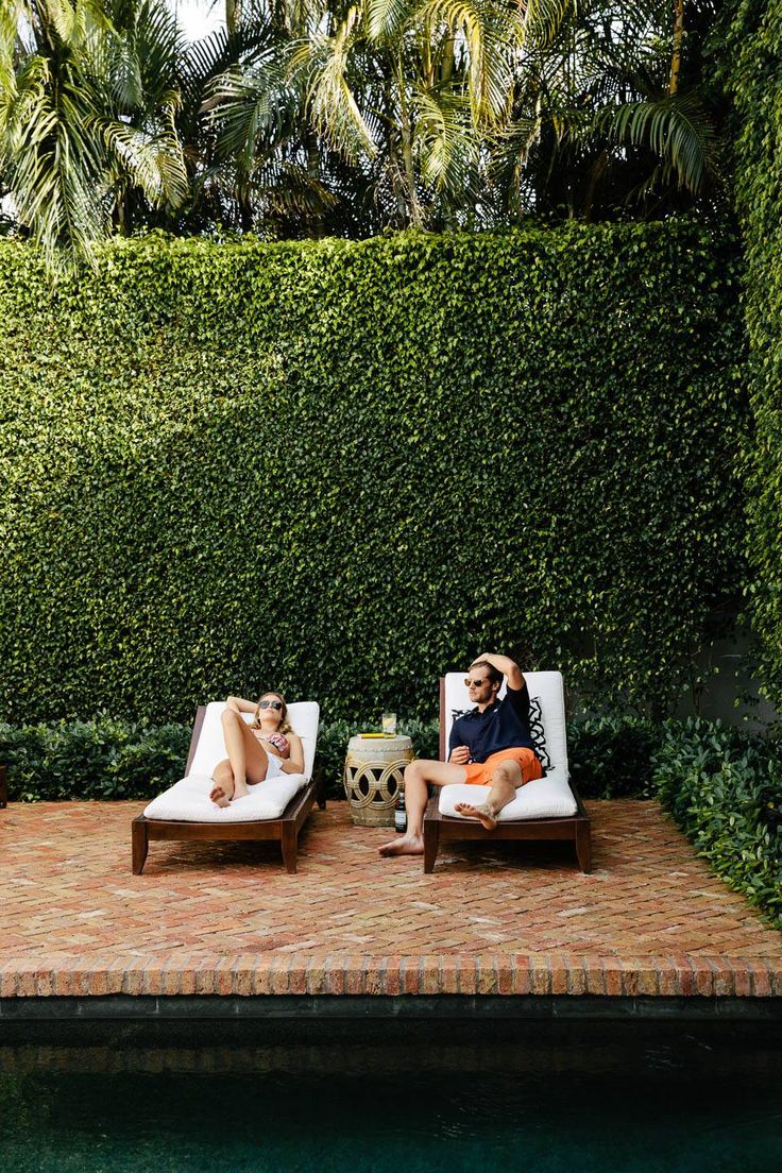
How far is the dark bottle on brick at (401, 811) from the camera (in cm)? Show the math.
Endpoints: (400, 789), (400, 833)
Real span ≈ 31.0 cm
Span in the image = 833 - 789 = 44 px
Focal length ≈ 990 px
Distance from the camera = focal length × real span / span in the image = 990 × 31.0 / 44 = 697.5 cm
